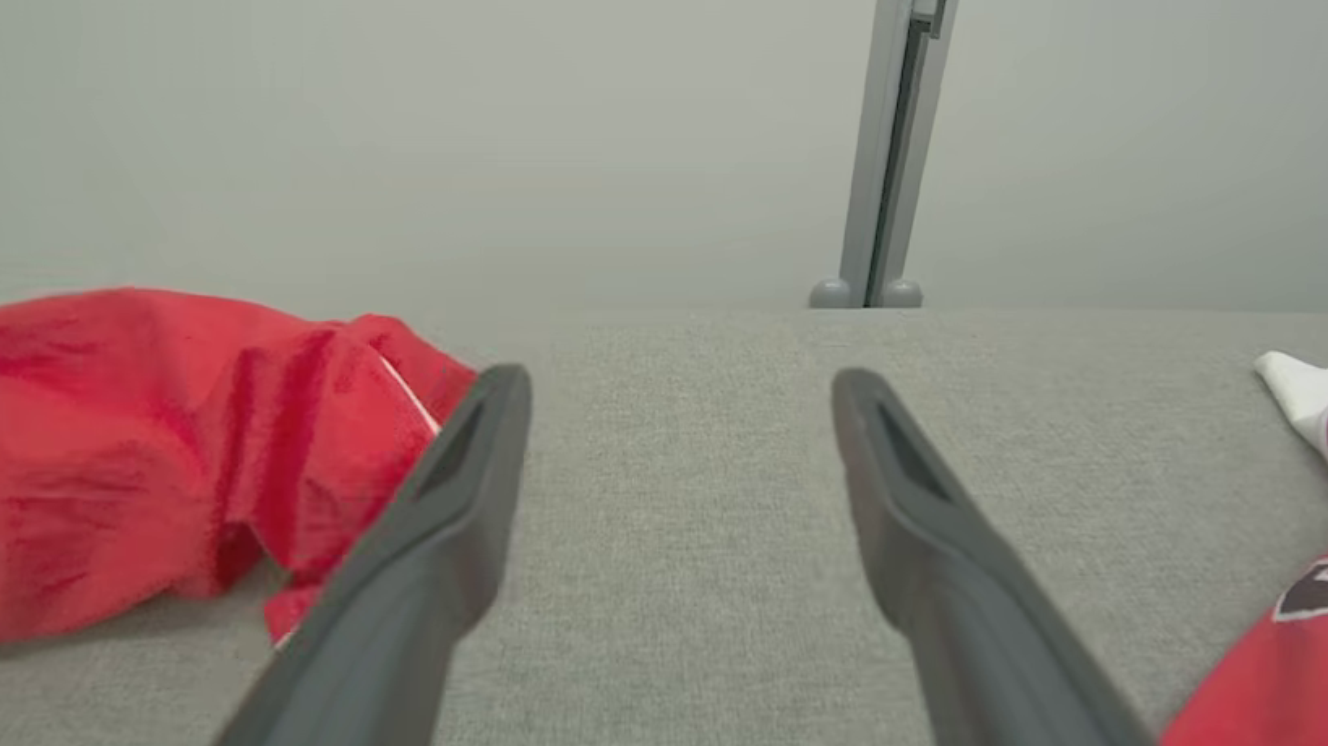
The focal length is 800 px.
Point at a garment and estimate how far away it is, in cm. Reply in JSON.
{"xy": [125, 438], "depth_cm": 23.5}
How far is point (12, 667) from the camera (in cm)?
24.5
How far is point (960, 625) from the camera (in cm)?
7.1
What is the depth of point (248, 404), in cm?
24.0
